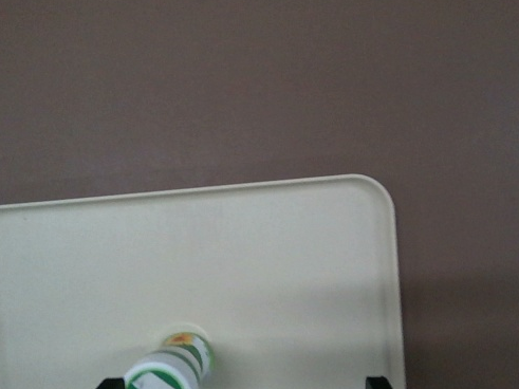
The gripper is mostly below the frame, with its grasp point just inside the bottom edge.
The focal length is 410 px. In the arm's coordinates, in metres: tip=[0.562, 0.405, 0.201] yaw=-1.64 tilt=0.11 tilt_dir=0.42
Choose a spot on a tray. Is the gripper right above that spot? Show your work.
Tray: pixel (281, 269)
Where the gripper would land: (276, 292)
Error right in the picture ~ 0.005 m
Error up in the picture ~ 0.020 m
Picture right, in the arm's axes = (cos(yaw), sin(yaw)) = (cos(-1.64), sin(-1.64)) = (-0.069, -0.998)
Picture up, in the arm's axes = (-sin(yaw), cos(yaw)) = (0.998, -0.069)
Move = error right * picture right + error up * picture up = 0.005 * (-0.069, -0.998) + 0.020 * (0.998, -0.069) = (0.020, -0.006) m
Goal = tip + move = (0.562, 0.405) + (0.020, -0.006) = (0.582, 0.399) m
Distance to move = sqrt(0.020**2 + (-0.006)**2) = 0.021 m
Lined up (within 0.02 m)? 0.021 >= 0.02, so no
